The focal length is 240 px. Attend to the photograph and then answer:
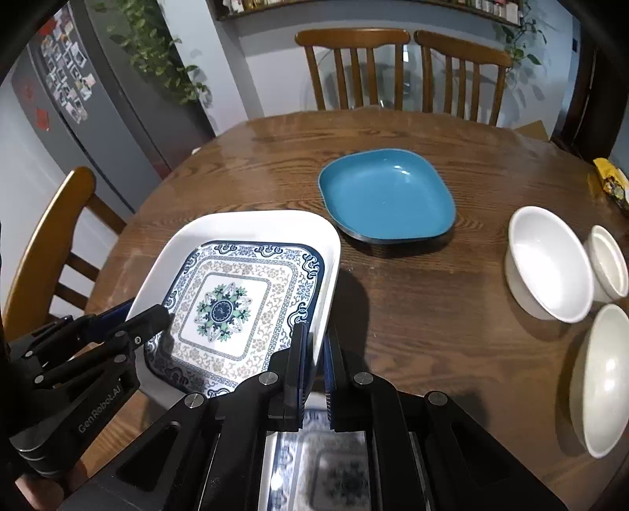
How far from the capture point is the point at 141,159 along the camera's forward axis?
74.9cm

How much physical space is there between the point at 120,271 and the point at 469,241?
0.438 metres

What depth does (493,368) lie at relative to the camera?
0.145 m

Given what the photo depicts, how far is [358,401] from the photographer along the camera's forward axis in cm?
7.0

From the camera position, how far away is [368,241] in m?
0.200

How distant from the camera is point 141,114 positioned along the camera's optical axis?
2.126ft

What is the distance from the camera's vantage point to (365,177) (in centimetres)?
25.8

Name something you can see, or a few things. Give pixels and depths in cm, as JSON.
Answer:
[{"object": "blue plate", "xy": [387, 195], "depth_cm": 24.5}, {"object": "table", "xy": [413, 334], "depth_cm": 17.4}, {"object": "white square plate", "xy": [240, 299], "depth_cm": 15.1}]

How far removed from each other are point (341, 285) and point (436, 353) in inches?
3.89

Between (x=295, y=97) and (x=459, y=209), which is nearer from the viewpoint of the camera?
(x=459, y=209)

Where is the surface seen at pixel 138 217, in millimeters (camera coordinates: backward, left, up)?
(-325, 293, 86)

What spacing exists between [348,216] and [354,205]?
1.7 cm

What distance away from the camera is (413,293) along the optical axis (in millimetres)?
191

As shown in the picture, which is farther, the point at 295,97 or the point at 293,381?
the point at 295,97

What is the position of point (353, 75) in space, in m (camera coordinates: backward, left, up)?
(-0.733, -0.164, 0.774)

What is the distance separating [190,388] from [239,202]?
0.224m

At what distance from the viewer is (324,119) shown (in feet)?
1.183

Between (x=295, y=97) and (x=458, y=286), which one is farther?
(x=295, y=97)
